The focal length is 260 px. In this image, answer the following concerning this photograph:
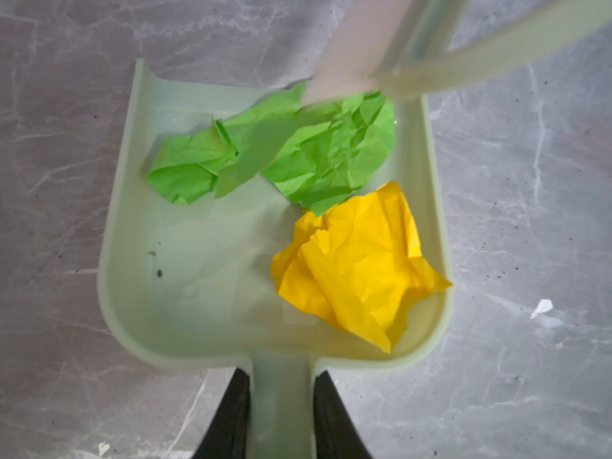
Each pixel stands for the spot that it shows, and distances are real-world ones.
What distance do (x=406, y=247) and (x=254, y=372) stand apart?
6.3 cm

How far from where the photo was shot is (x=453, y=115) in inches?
5.44

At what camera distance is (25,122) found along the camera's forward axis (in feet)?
0.37

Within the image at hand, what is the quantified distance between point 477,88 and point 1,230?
0.25 metres

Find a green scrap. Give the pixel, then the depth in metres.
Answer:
(328, 158), 0.104 metres

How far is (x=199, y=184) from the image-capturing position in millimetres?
104

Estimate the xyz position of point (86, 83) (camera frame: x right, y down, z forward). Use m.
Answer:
(-0.107, -0.067, 0.114)

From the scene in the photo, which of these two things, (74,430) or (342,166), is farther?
(74,430)

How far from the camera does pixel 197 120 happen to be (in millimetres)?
112

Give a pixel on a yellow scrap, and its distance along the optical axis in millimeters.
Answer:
(352,258), 93 millimeters

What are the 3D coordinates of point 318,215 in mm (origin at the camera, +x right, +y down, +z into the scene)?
(4, -5, 100)

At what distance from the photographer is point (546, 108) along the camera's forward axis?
0.471ft

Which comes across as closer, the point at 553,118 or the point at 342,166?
the point at 342,166

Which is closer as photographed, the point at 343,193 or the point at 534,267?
the point at 343,193

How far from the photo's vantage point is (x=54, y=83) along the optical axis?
0.11 metres

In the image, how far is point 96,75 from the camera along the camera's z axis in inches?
4.51

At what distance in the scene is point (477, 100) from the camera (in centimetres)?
13.9

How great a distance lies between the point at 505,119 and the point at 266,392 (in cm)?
16.3

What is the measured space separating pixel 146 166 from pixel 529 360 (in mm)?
217
